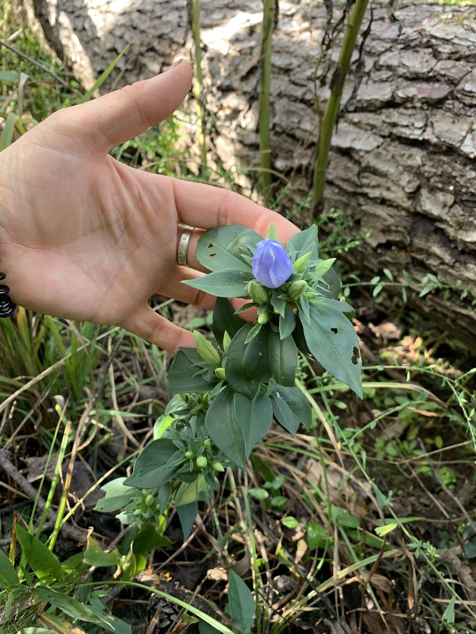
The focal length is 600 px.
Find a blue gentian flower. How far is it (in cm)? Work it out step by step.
Pixel: (271, 263)
Edges: (266, 240), (276, 288)
Size in pixels = √((276 - 266)² + (288 - 240)²) = 49 px
Physical size ≈ 2.4 cm
Depth = focal length · physical size / size in pixels = 600 · 2.4 / 49 = 29.4 cm
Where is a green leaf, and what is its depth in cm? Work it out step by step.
Pixel: (334, 344)
Edges: (312, 302), (360, 397)
Size in pixels = √((360 - 312)² + (397 - 302)²) = 106 px
Physical size ≈ 5.2 cm
Depth = focal length · physical size / size in pixels = 600 · 5.2 / 106 = 29.4 cm
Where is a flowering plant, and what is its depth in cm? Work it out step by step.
Pixel: (245, 361)
Edges: (159, 523), (316, 229)
Size in pixels = √((316 - 159)² + (523 - 229)²) = 333 px
Physical size ≈ 18.1 cm
Depth = focal length · physical size / size in pixels = 600 · 18.1 / 333 = 32.6 cm
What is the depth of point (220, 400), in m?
0.338
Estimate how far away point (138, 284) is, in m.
0.456
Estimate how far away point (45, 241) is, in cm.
41.6
